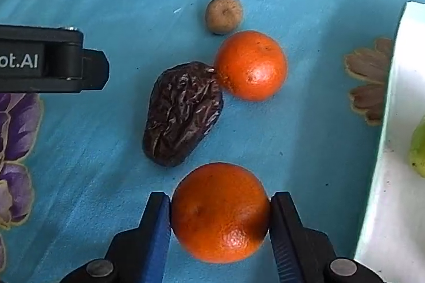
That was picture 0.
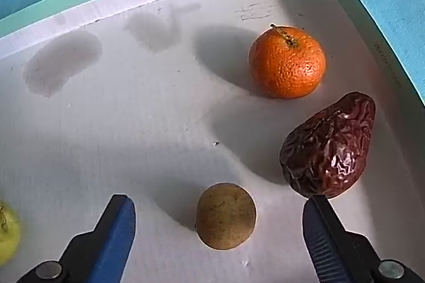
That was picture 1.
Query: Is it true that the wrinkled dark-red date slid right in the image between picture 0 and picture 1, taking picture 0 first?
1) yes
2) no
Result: 1)
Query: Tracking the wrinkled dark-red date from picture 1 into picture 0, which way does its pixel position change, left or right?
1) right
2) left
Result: 2)
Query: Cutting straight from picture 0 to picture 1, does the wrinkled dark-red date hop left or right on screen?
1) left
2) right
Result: 2)
